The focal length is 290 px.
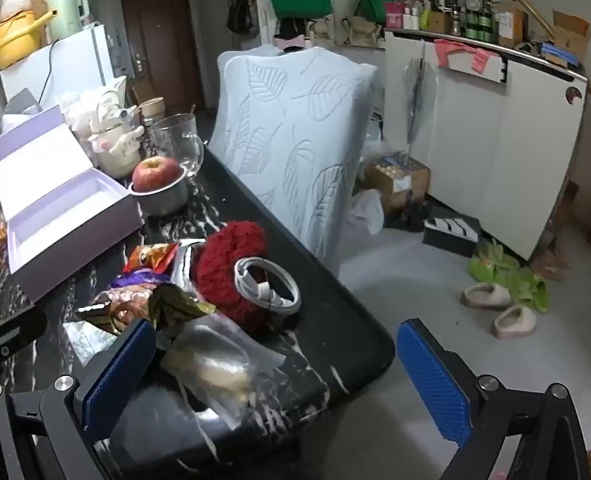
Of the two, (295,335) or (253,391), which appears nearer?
(253,391)

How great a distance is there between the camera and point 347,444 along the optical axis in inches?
28.90

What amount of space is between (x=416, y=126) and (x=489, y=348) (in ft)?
3.986

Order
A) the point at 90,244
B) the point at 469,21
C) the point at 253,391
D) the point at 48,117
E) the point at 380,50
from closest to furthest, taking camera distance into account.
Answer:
the point at 253,391 < the point at 90,244 < the point at 48,117 < the point at 469,21 < the point at 380,50

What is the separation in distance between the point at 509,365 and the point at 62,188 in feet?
4.864

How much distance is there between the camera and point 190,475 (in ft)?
0.550

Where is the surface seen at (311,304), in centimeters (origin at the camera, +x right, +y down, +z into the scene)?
(1.6, 6.4, 28.8)

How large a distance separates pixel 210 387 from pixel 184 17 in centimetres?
421.7

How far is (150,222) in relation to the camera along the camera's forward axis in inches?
16.21

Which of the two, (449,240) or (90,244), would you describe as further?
(449,240)

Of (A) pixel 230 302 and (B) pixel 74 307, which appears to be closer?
(A) pixel 230 302

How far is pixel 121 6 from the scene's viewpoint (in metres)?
2.286

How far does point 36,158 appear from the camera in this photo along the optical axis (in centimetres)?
44.0

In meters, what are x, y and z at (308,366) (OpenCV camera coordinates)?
(0.012, 0.108, 0.235)

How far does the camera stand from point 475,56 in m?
0.901

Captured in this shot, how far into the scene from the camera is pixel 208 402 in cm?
20.6

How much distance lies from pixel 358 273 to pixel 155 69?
3.639 m

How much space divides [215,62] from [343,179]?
3.521 m

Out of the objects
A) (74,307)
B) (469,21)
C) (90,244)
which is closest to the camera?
(74,307)

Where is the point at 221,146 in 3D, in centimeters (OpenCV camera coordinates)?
(-19.9, -25.6, 75.2)

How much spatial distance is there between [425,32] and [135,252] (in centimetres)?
162.9

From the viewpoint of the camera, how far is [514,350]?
882mm

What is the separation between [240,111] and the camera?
628 mm
